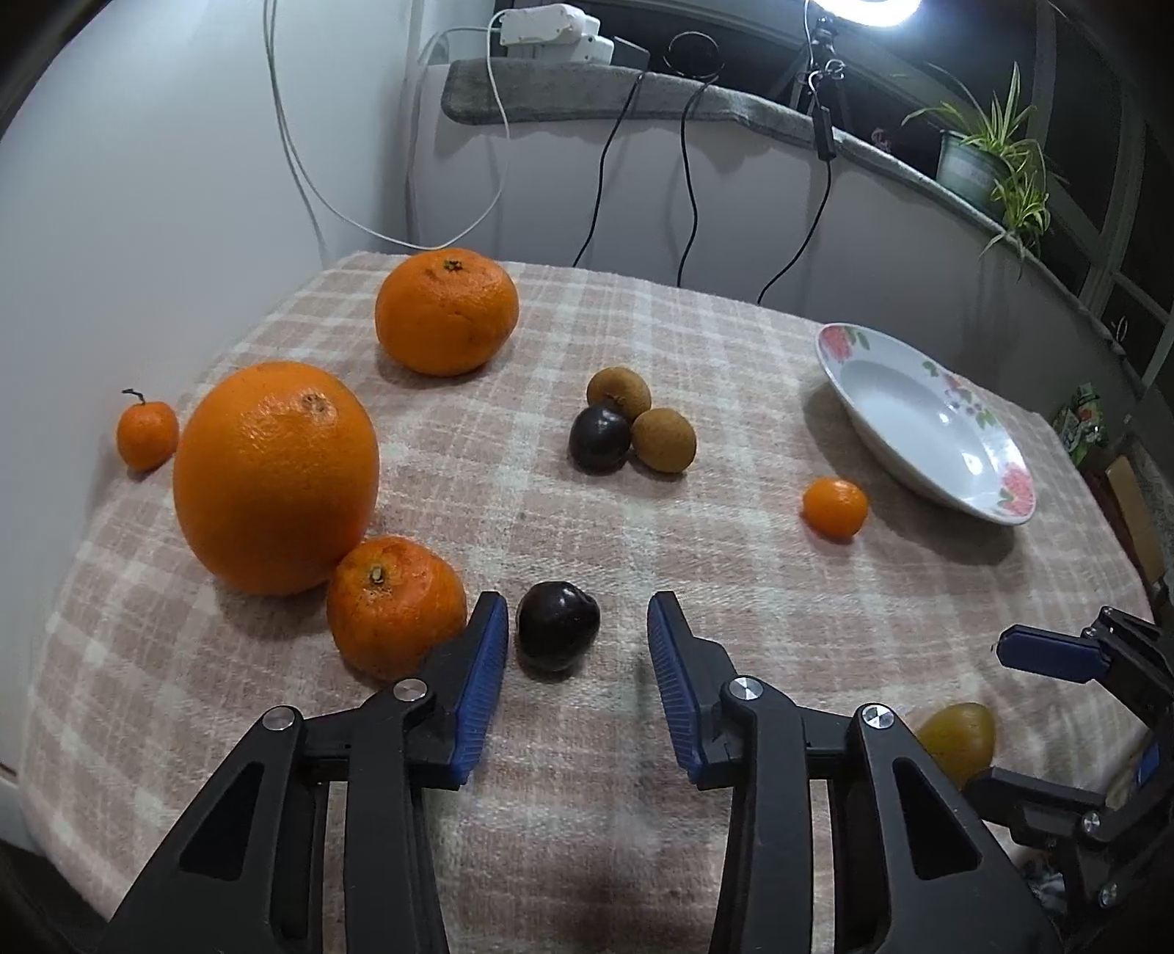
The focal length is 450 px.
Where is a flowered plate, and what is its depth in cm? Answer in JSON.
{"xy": [923, 422], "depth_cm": 23.8}
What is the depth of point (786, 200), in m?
0.398
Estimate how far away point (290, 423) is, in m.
0.088
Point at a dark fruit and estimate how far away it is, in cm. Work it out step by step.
Position in the image: (556, 614)
Opposite edges: (517, 627), (598, 627)
Span in pixels = 598 − 517 = 81 px
True span ≈ 2.1 cm
Distance from the camera = focal length × true span ÷ span in pixels = 450 × 2.1 ÷ 81 = 11.7 cm
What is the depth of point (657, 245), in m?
0.465
